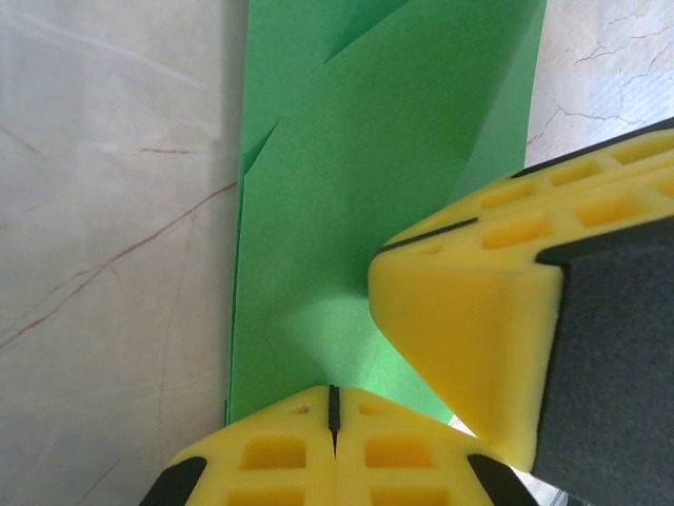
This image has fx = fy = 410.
how far away is the spot at [434, 130] from the camera in this shot
(Unit: m) Return JSON.
Answer:
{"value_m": 0.094}
Estimate the distance from the camera to the spot at [171, 471]. (Unit: m) Return JSON.
Answer:
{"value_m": 0.059}
How far back from the lens is the spot at [339, 368] in m? Return JSON.
Answer:
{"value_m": 0.092}
Where along the depth axis is the spot at [425, 45], counting from the camera in m? Return JSON.
Answer:
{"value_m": 0.086}
Less than 0.1 m from the camera: is that where the spot at [457, 311] is? Return JSON.
Answer:
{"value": true}
